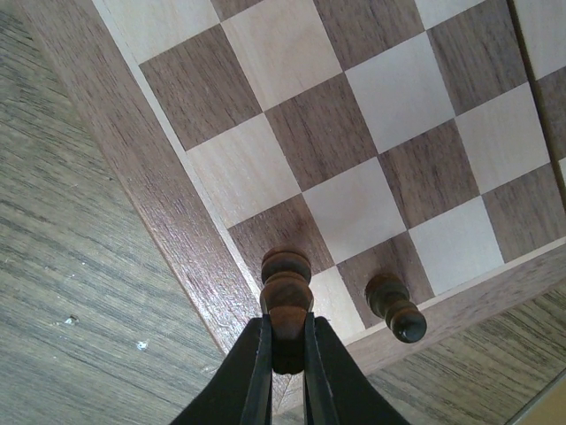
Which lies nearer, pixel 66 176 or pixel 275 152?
pixel 275 152

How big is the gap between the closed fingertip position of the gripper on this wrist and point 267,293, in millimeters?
13

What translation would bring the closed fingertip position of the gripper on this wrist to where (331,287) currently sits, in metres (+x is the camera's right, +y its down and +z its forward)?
(0.017, -0.006, 0.037)

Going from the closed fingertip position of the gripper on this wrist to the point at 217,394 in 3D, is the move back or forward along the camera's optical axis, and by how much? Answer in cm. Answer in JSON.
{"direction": "back", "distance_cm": 3.9}

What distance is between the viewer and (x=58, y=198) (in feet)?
0.467

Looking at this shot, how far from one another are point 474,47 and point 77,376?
21.4 cm

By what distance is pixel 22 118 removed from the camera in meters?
0.135

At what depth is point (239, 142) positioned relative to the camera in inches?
4.64

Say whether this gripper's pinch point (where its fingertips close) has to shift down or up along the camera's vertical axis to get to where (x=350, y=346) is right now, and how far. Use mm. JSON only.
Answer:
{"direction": "down", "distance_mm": 20}

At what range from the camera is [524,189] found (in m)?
0.128

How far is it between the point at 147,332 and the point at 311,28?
0.471 feet

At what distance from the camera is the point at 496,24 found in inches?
4.49

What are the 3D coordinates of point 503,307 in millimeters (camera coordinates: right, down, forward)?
(90, 39, 138)

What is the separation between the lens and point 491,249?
132mm

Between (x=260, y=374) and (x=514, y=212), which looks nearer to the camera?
(x=260, y=374)

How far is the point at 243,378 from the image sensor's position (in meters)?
0.062

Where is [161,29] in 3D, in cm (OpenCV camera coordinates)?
(-3.8, -5.8, 10.9)

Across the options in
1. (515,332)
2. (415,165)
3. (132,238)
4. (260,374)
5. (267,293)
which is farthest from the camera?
(515,332)

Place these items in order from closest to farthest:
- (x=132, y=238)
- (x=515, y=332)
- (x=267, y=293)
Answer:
(x=267, y=293)
(x=132, y=238)
(x=515, y=332)

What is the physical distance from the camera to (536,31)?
11.5 cm

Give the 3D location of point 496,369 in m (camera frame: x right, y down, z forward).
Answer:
(0.111, 0.081, 0.176)

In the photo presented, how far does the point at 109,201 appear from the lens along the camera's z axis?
144 millimetres

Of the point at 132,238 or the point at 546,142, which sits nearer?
the point at 546,142

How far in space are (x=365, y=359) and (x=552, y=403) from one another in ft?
0.383

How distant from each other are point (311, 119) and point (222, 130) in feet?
0.100

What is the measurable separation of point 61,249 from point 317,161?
11.6 centimetres

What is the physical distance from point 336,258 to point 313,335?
0.053 m
